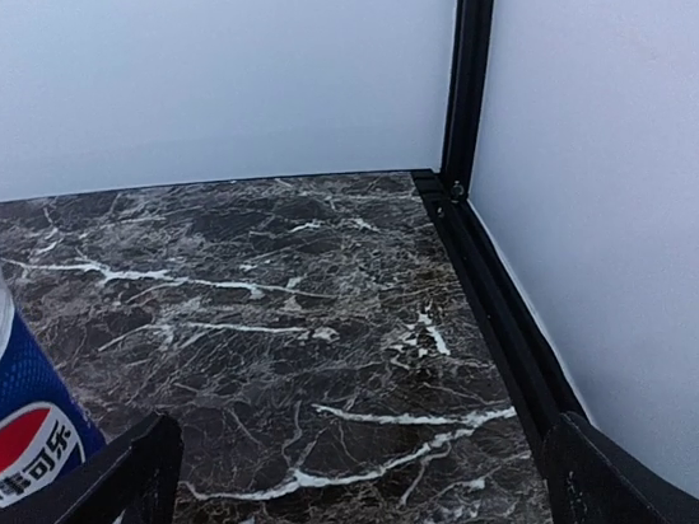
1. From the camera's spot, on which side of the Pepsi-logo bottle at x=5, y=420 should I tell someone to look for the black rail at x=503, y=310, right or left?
right
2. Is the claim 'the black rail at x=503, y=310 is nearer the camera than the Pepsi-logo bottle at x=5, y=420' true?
no
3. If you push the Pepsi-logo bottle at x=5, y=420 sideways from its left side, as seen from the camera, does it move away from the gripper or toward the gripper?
toward the gripper
